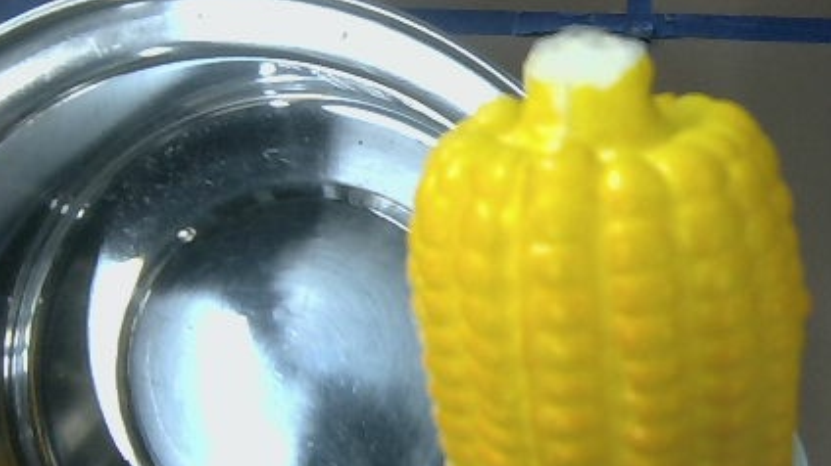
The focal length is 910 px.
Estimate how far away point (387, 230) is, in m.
0.334
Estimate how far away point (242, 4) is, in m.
0.231
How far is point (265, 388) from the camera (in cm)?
33.5
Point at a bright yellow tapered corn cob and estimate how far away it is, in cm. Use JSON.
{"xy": [608, 288], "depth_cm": 10.2}
